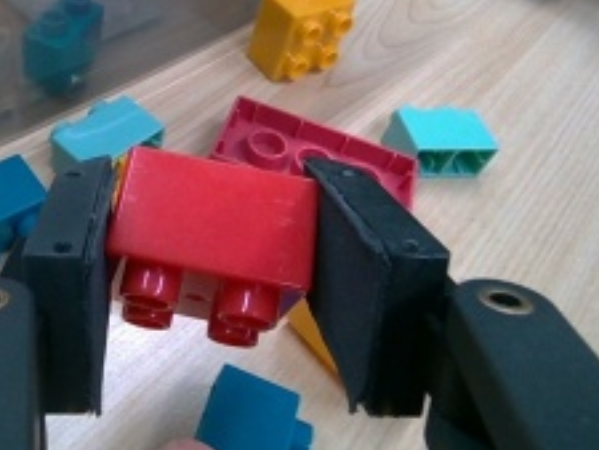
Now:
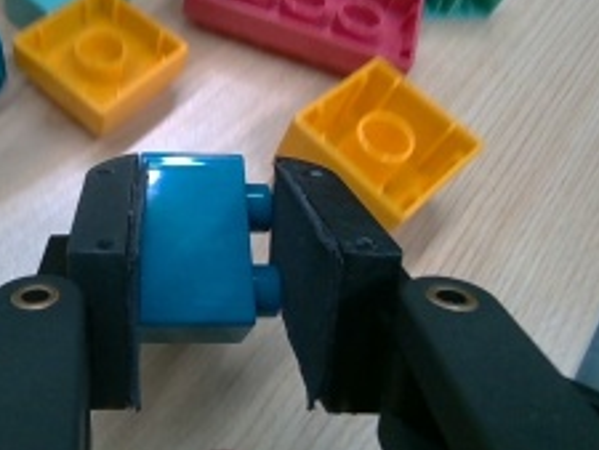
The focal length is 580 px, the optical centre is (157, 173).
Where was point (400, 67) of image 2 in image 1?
hidden
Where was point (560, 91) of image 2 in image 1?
[544, 248]
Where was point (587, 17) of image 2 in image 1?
[566, 176]
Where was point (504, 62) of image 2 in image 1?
[492, 218]
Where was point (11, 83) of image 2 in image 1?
hidden
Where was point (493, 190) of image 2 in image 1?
hidden
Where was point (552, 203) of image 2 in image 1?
hidden
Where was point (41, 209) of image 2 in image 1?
hidden
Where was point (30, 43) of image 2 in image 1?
hidden
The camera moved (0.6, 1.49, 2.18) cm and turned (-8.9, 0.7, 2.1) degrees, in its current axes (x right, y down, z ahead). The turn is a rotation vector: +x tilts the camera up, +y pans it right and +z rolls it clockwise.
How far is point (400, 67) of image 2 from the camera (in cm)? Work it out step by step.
Same point in image 1: hidden, so can't triangulate
Estimated depth ≈ 15.3 cm
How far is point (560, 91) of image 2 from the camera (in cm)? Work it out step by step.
Same point in image 1: (544, 248)
Lens distortion: small
Corrected for the turn = (544, 248) rotated by (8.9, -0.7, -2.1) degrees = (532, 143)
Parallax in y = 143 - 91 = 52 px
Pixels from centre = 143 - 173 = -30 px
Depth = (focal length * move down - pixels from centre * move ahead) / parallax = (580 * 1.49 - (-30) * 2.18) / 52 = (864.2 - (-65.4)) / 52 = 929.6 / 52 = 17.9 cm
